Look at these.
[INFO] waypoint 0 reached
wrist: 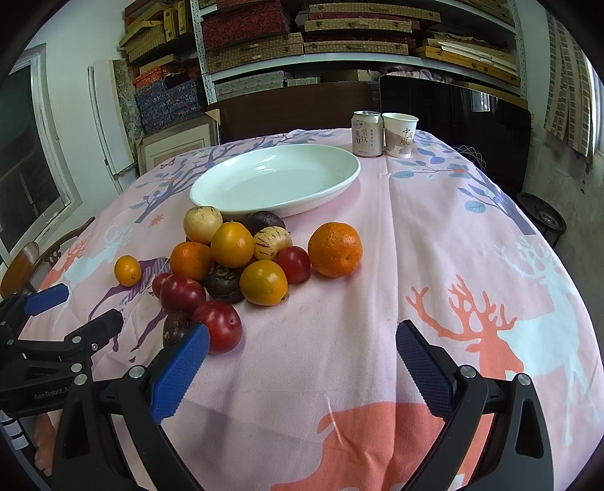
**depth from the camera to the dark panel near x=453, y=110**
Estimated at 793 millimetres.

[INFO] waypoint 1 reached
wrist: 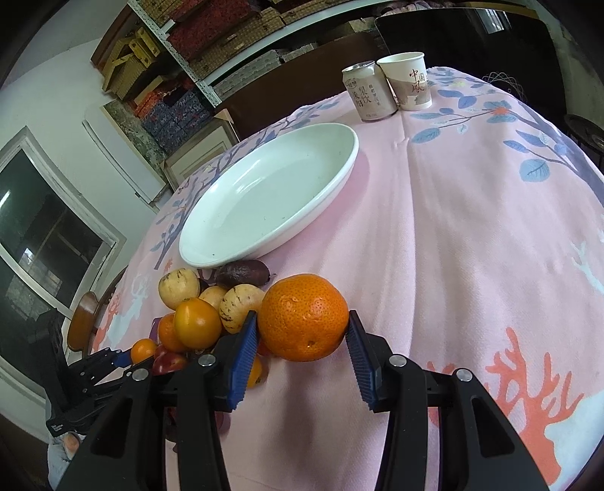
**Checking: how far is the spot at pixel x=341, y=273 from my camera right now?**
169 millimetres or so.

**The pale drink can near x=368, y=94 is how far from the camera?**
263 millimetres.

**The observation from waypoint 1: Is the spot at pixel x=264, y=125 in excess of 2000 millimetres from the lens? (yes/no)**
no

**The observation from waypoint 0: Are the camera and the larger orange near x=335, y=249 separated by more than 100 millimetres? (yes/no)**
yes

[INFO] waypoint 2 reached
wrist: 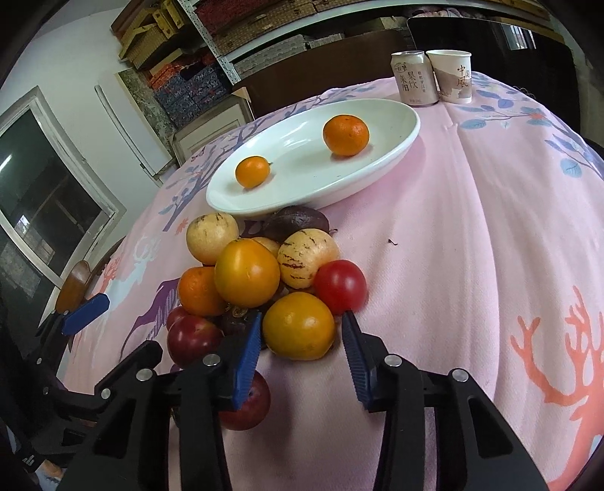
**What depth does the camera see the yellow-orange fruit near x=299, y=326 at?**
Estimated at 107 millimetres.

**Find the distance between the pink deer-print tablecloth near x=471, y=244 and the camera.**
That's 118 millimetres.

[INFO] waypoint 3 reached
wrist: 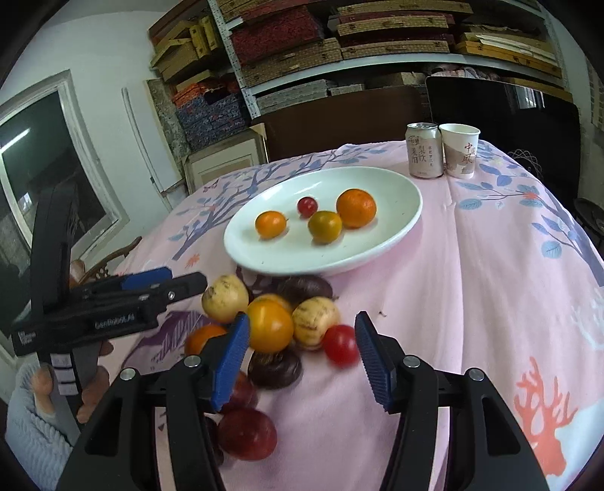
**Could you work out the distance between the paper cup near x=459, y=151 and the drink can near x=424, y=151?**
Somewhere around 61 millimetres.

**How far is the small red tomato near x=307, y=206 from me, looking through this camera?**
Close to 306 millimetres.

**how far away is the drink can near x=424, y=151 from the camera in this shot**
Its depth is about 309 millimetres.

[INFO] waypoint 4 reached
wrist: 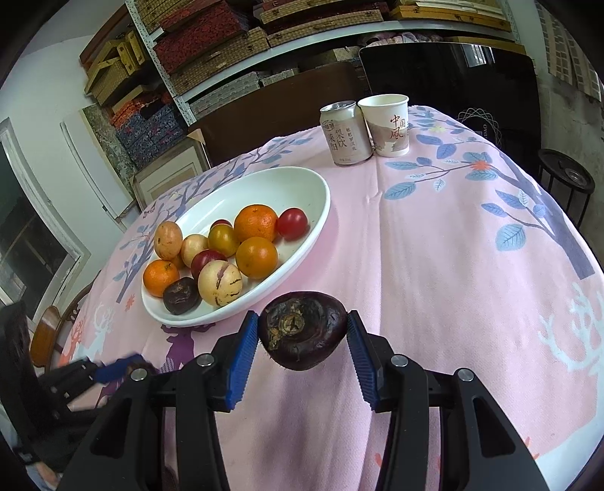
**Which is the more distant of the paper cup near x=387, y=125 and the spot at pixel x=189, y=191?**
The more distant is the spot at pixel x=189, y=191.

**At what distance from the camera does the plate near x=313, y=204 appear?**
256 millimetres from the camera.

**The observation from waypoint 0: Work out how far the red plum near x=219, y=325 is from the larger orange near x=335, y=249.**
approx 103 millimetres

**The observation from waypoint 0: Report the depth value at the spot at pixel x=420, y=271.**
It's about 190 millimetres away.

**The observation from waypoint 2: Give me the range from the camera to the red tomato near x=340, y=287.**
That's 119 millimetres.

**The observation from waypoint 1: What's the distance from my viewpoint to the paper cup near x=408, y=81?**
Around 224 millimetres.

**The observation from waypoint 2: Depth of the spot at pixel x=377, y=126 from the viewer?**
Its depth is about 248 millimetres.

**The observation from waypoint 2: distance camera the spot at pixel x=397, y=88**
Maybe 345 millimetres.

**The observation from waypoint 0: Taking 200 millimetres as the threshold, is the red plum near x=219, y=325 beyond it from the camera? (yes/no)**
no

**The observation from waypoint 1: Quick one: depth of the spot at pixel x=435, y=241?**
Close to 139 millimetres.

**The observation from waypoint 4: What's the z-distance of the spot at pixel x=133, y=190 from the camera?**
The depth is 1195 millimetres.

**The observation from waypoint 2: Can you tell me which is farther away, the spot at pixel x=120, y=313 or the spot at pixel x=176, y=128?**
That's the spot at pixel x=176, y=128.

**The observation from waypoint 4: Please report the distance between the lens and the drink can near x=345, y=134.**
I'd say 286 millimetres.

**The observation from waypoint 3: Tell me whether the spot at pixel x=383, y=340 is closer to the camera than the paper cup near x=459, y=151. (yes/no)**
yes

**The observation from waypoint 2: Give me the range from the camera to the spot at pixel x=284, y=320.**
The camera is 109 millimetres from the spot at pixel x=284, y=320.

